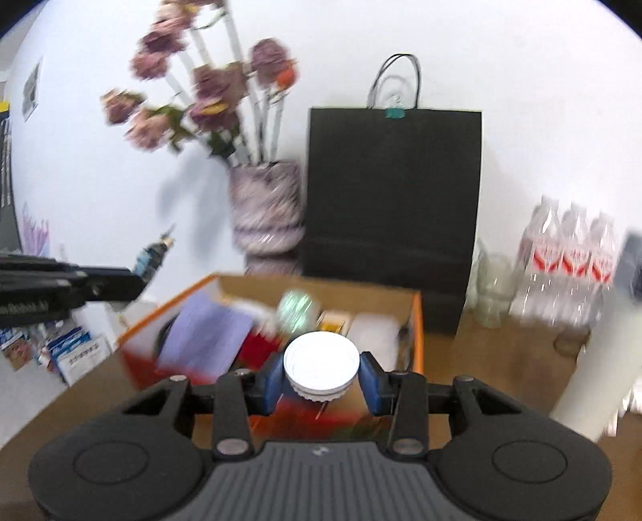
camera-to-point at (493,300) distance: 42.0 cm
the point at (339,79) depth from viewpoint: 41.9 cm
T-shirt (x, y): Not found
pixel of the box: (417,333)
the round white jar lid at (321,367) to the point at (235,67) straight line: 37.3 cm
